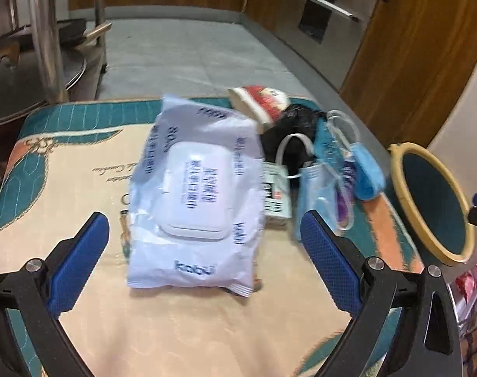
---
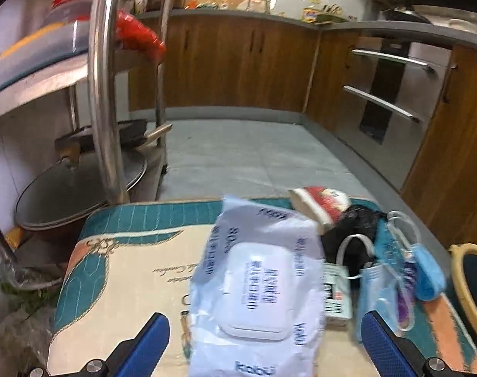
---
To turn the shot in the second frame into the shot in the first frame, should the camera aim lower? yes
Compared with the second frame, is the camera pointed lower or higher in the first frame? lower
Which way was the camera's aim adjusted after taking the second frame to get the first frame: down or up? down
